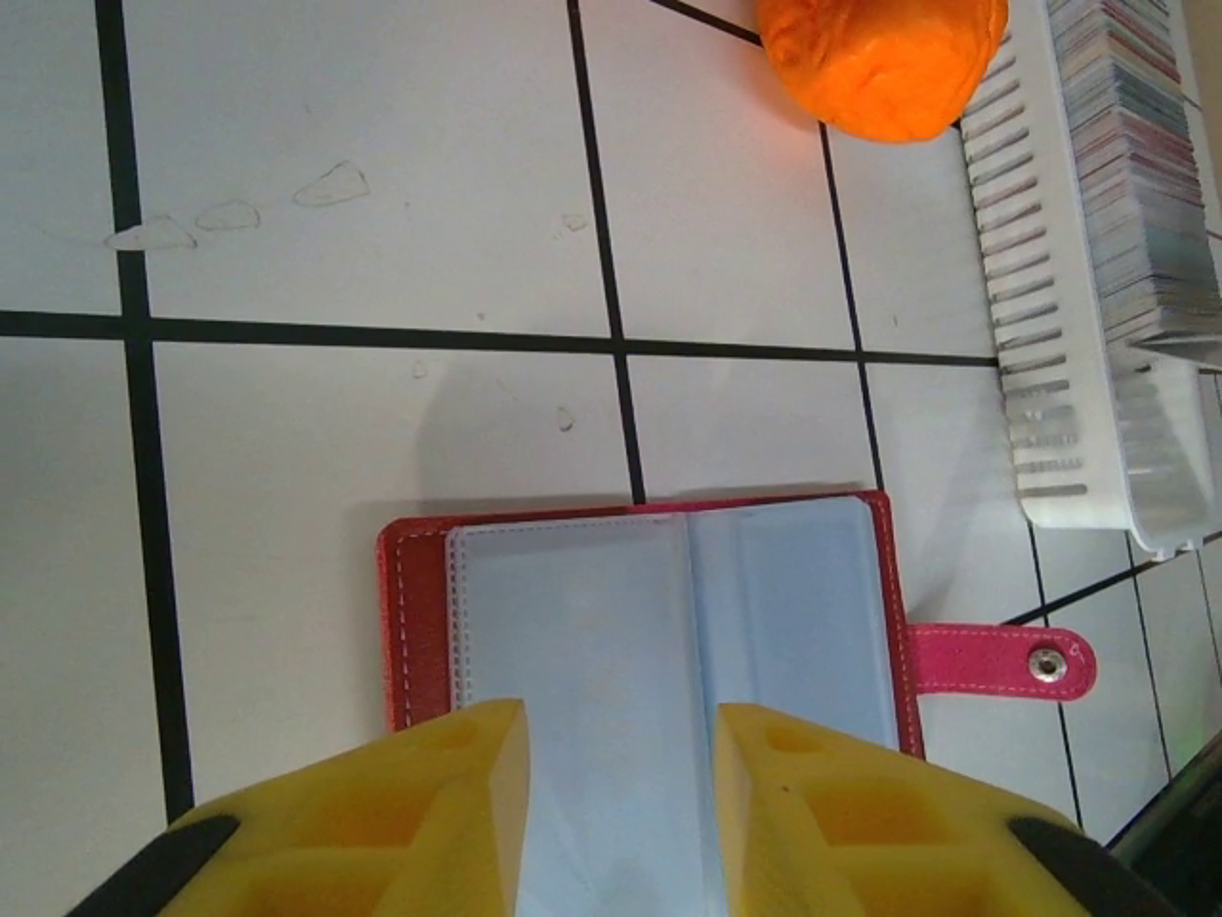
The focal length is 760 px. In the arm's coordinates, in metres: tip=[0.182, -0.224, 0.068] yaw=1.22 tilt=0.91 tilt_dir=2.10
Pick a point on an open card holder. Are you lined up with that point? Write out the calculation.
Open card holder: pixel (669, 612)
Going straight down, the gripper lands at: (419, 697)
Offset right in the image ~ 0.059 m
Offset up in the image ~ 0.015 m
Image right, in the arm's axes = (cos(yaw), sin(yaw)) = (cos(1.22), sin(1.22)) = (0.344, 0.939)
Image up, in the arm's axes = (-sin(yaw), cos(yaw)) = (-0.939, 0.344)
Move = offset right * image right + offset up * image up = 0.059 * (0.344, 0.939) + 0.015 * (-0.939, 0.344) = (0.006, 0.061) m
New position = tip + move = (0.182, -0.224) + (0.006, 0.061) = (0.188, -0.163) m
Length of the move = sqrt(0.006**2 + 0.061**2) = 0.061 m
Lined up (within 0.02 m)? 0.061 >= 0.02, so no
